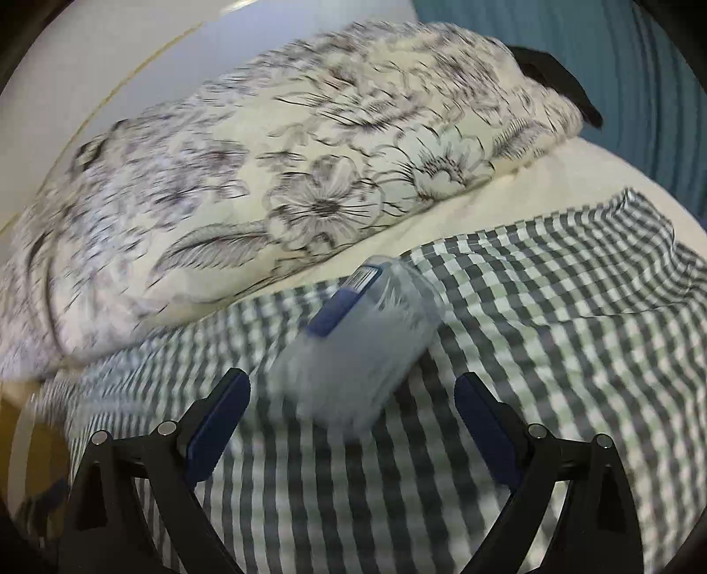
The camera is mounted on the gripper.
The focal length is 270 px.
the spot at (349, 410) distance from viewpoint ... 124 millimetres
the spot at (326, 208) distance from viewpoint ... 224 millimetres
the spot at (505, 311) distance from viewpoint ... 151 millimetres
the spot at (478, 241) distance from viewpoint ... 189 millimetres
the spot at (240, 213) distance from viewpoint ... 218 millimetres
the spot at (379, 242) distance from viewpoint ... 243 millimetres
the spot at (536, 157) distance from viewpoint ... 254 millimetres
